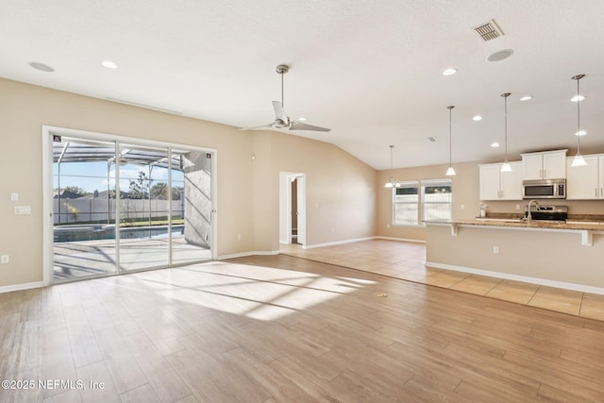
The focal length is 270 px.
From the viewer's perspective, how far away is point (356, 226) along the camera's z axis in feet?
30.7

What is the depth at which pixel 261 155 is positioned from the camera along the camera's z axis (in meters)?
6.89

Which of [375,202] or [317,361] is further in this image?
[375,202]

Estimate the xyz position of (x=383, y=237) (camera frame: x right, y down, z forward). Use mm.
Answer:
(2990, 1313, 10070)

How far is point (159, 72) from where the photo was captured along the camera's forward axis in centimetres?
373

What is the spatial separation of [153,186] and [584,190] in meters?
9.22

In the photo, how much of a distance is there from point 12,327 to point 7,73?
3.41 metres

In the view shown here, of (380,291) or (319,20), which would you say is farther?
(380,291)

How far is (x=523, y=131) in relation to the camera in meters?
6.05

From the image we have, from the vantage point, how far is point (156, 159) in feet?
18.3

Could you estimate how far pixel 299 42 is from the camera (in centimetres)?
302

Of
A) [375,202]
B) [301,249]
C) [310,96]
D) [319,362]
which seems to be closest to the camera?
[319,362]

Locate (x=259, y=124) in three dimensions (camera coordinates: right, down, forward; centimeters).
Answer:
(-99, -178, 634)

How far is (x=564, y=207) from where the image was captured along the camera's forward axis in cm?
654

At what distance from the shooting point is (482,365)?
221 cm

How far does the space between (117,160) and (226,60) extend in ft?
10.0

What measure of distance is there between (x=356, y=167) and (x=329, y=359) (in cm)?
767

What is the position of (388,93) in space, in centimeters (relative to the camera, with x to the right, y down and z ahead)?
(141, -176, 449)

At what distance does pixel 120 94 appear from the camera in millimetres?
4508

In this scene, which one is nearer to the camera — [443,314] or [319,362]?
[319,362]

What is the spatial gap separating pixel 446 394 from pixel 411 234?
311 inches

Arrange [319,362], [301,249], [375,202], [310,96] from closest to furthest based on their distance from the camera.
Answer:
1. [319,362]
2. [310,96]
3. [301,249]
4. [375,202]

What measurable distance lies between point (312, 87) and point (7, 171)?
469 cm
